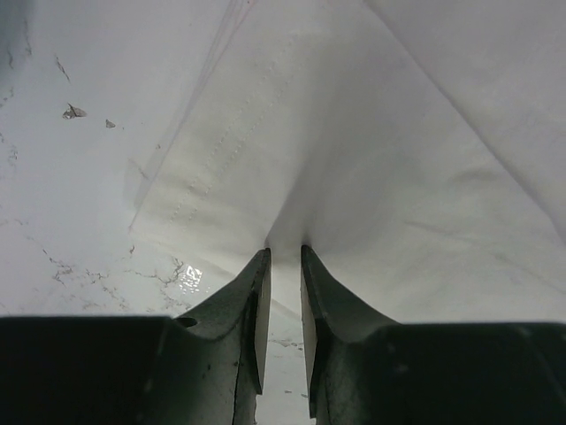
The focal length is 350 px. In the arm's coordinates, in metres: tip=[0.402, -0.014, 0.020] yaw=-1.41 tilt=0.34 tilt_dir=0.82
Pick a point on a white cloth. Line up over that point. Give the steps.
White cloth: pixel (386, 133)
Spot straight below the gripper: (288, 244)
Error right in the picture ≈ 0.034 m
Error up in the picture ≈ 0.057 m
Picture right, in the arm's axes = (cos(yaw), sin(yaw)) = (cos(-1.41), sin(-1.41)) = (0.160, -0.987)
Picture up, in the arm's axes = (-sin(yaw), cos(yaw)) = (0.987, 0.160)
Move = error right · picture right + error up · picture up = 0.034 · (0.160, -0.987) + 0.057 · (0.987, 0.160) = (0.062, -0.024) m
New position = tip + move = (0.402, -0.014) + (0.062, -0.024) = (0.464, -0.038) m
Distance to move = √(0.062² + (-0.024)²) = 0.066 m
Lined up before the move (within 0.02 m)? 0.066 ≥ 0.02, so no
